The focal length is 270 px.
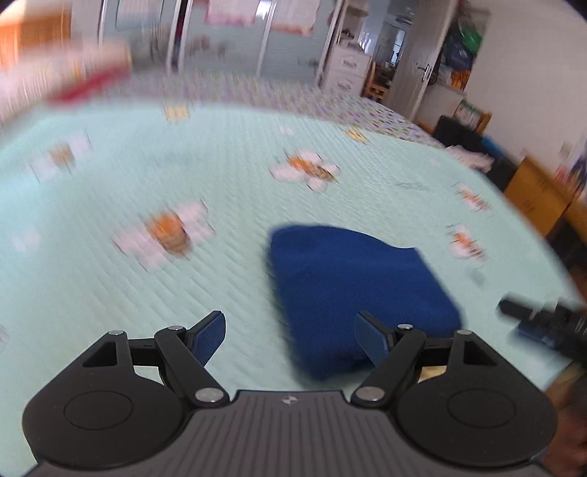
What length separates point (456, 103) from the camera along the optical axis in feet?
6.708

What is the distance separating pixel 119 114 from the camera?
610mm

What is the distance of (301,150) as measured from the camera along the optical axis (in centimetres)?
63.3

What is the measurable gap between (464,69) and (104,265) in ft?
10.243

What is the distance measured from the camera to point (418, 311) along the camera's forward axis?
0.264m

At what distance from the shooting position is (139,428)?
44mm

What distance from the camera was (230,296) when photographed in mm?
301

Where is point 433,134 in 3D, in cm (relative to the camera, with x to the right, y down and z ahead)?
(107.7, -85.6, 170.8)

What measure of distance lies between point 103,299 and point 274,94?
107.7 cm

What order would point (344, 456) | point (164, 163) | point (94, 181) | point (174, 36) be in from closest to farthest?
point (344, 456)
point (94, 181)
point (164, 163)
point (174, 36)

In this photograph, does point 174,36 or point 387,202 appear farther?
point 174,36

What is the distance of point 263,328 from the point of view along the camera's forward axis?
0.283 m

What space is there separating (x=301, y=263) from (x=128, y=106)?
0.772m

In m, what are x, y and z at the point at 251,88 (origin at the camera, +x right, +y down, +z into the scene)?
(-0.164, -0.703, 1.047)

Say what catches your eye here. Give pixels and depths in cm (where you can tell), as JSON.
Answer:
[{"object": "folded dark blue garment", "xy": [352, 286], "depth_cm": 28.7}, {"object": "wooden dresser", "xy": [539, 195]}, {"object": "dark chair", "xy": [466, 136], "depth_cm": 165.6}, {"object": "mint bee-print bedspread", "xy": [110, 294], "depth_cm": 25.8}]

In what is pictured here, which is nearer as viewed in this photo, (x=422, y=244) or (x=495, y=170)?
(x=422, y=244)

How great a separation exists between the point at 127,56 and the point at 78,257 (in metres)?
1.482

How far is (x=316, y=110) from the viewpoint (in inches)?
38.83
